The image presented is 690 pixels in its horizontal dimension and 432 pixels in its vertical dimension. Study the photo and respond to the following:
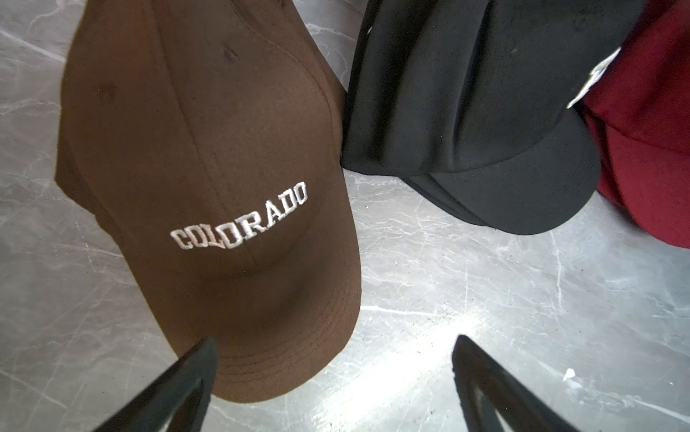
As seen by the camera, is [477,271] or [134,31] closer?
[134,31]

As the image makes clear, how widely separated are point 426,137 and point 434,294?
0.127 metres

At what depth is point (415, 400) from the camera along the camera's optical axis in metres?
0.197

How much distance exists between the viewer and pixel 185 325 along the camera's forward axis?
0.525ft

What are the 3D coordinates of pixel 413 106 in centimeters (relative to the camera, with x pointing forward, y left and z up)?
(14.9, -4.7, 6.1)

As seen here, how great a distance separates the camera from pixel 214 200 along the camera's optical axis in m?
0.108

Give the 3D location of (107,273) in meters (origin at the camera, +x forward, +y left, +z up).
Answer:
(0.186, 0.177, -0.044)

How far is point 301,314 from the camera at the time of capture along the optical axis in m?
0.164

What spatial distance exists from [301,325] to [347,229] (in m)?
0.075

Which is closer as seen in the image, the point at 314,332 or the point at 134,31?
the point at 134,31

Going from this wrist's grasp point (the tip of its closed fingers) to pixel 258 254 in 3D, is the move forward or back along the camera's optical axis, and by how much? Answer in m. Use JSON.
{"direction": "forward", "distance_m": 0.042}

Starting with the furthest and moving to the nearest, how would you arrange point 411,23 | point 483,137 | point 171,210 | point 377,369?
point 377,369 > point 483,137 > point 411,23 > point 171,210

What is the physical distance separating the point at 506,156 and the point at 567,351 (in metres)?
0.178

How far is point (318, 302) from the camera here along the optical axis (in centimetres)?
17.0

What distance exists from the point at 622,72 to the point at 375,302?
0.901ft

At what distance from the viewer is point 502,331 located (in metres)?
0.214

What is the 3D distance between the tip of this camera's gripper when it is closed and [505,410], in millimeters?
55

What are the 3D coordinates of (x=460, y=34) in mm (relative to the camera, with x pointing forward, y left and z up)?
(127, -65, 87)

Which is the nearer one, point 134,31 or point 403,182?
point 134,31

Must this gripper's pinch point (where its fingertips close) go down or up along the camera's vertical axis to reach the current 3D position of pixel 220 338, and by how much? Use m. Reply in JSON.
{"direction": "down", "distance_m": 0.026}

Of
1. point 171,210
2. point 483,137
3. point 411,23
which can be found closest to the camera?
point 171,210

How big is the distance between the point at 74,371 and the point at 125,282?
6.4 centimetres

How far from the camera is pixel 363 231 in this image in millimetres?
214

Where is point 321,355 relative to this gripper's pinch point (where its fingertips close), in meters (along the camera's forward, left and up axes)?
(0.070, 0.011, -0.041)

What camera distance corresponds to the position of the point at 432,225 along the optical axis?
0.729 ft

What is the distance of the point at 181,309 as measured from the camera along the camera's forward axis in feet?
0.519

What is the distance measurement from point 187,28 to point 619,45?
0.227 meters
